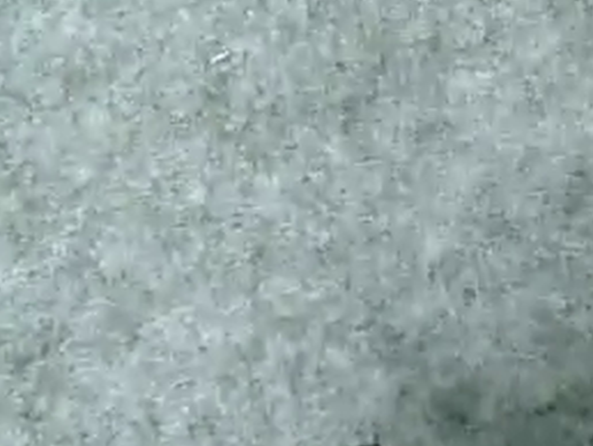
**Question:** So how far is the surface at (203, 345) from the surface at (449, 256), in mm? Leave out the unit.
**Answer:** 42

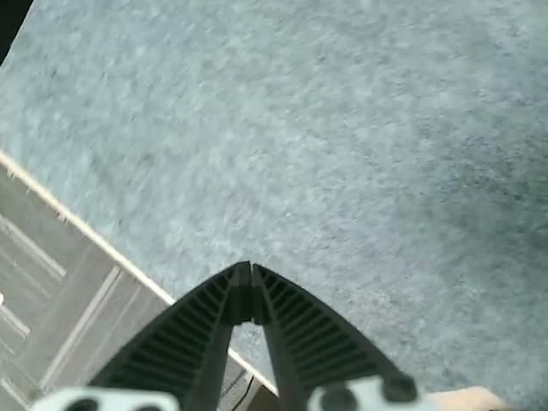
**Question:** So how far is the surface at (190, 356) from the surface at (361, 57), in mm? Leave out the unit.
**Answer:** 223

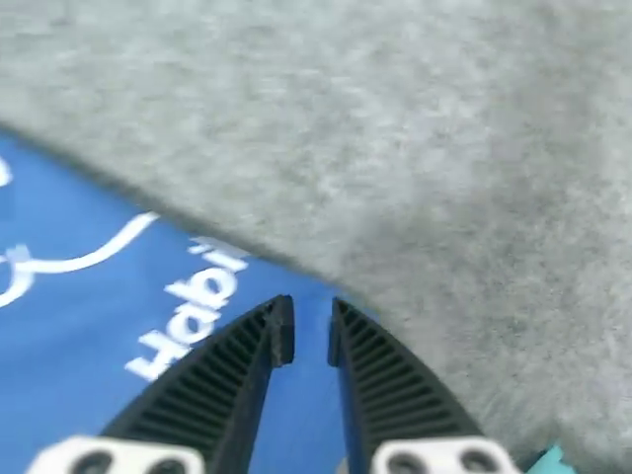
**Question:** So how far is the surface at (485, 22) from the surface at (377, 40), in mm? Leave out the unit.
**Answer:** 43

